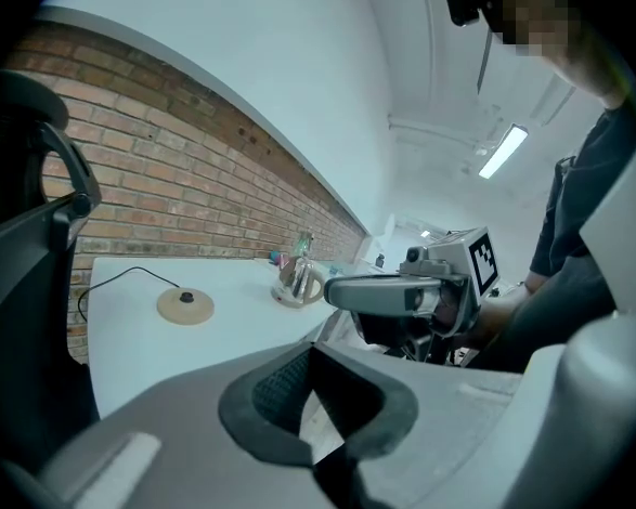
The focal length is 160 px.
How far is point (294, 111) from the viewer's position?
0.659 metres

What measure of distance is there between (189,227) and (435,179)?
13.827ft

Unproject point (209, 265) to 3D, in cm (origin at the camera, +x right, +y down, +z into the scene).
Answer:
(-49.6, 5.0, 66.2)

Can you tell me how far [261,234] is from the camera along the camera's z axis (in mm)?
1001

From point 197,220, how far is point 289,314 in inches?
22.63

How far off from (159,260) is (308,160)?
92.0 cm

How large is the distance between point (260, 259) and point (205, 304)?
0.662 metres

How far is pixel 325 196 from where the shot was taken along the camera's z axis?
1510mm

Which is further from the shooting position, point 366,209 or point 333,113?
point 366,209

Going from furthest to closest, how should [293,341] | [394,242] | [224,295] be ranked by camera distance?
[394,242] > [224,295] > [293,341]

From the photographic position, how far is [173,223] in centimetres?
52.9

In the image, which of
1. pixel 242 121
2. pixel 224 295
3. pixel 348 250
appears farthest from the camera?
pixel 348 250

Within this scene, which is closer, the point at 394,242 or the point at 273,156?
the point at 273,156

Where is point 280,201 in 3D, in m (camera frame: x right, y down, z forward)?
(-0.247, -0.348, 1.032)

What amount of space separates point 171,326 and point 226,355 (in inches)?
5.99

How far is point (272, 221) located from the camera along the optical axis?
104.4 cm

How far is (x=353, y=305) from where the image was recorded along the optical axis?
136mm

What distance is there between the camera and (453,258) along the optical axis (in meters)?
0.139

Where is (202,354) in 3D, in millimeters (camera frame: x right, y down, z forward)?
(-247, 214, 268)

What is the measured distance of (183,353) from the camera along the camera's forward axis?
0.244m

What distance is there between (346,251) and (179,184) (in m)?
2.546

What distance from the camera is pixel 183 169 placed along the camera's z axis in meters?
0.485
